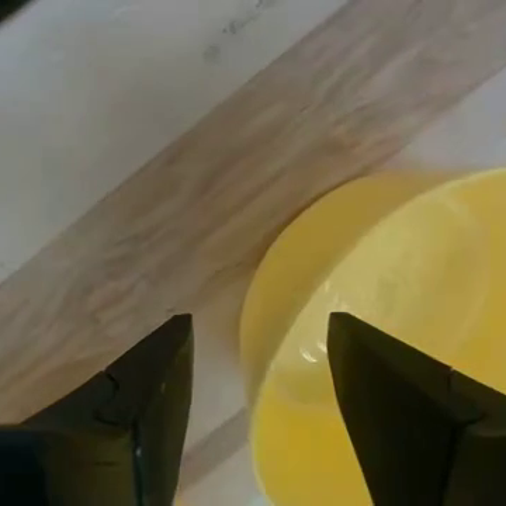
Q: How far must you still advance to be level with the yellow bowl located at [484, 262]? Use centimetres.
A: 4.9 cm.
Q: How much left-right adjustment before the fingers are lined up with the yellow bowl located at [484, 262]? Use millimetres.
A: Right: 79 mm.
